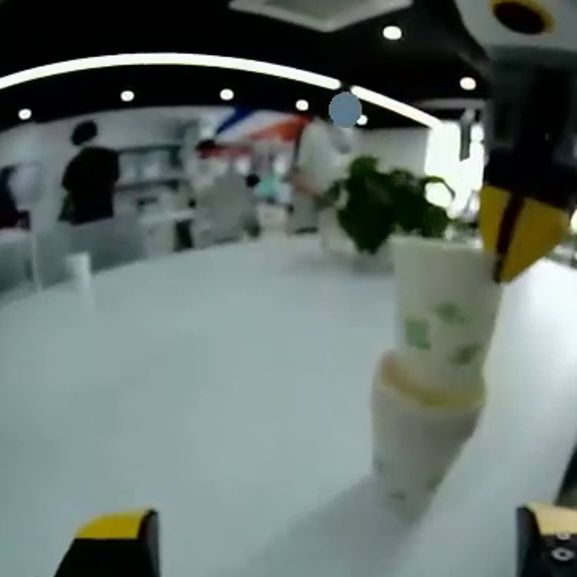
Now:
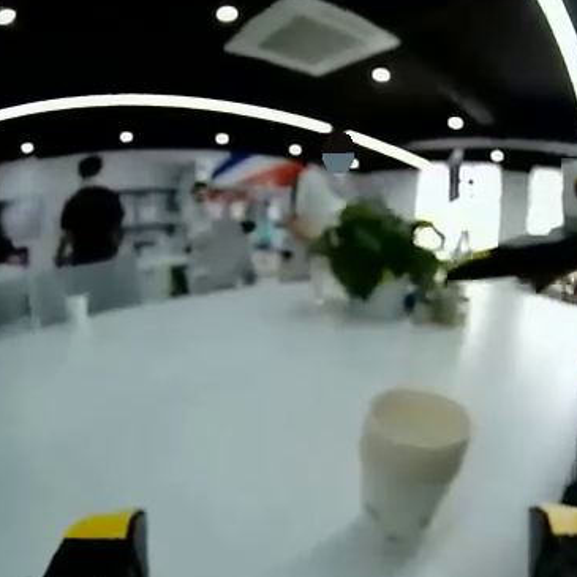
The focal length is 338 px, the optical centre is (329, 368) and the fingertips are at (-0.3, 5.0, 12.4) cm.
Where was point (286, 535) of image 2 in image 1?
[294, 494]
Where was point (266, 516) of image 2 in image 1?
[273, 474]
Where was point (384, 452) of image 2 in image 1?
[395, 411]
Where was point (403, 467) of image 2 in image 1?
[413, 427]
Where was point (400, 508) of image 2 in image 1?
[409, 469]
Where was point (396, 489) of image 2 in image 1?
[406, 450]
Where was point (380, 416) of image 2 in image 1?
[390, 375]
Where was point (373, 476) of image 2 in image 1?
[383, 433]
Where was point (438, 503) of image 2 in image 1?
[448, 467]
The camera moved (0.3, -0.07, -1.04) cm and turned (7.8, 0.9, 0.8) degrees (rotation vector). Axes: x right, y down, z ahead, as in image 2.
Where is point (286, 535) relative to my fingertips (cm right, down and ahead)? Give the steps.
Match in image 1: (294, 494)
Lens distortion: too large to triangulate
Estimated depth ≈ 24.6 cm
Right of the camera ≈ -3.4 cm
Down from the camera ≈ 13.3 cm
From the fingertips = (right, down, depth) - fingertips = (-3.4, 13.3, 24.6) - (-0.3, 5.0, 12.4) = (-3.1, 8.3, 12.2) cm
Between the fingers? no
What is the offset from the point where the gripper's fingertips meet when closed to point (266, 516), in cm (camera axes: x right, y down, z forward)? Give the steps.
Match in image 1: (273, 474)
Lens distortion: too large to triangulate
Estimated depth ≈ 26.4 cm
Right of the camera ≈ -5.3 cm
Down from the camera ≈ 12.5 cm
From the fingertips = (right, down, depth) - fingertips = (-5.3, 12.5, 26.4) - (-0.3, 5.0, 12.4) = (-5.0, 7.5, 14.0) cm
Between the fingers? no
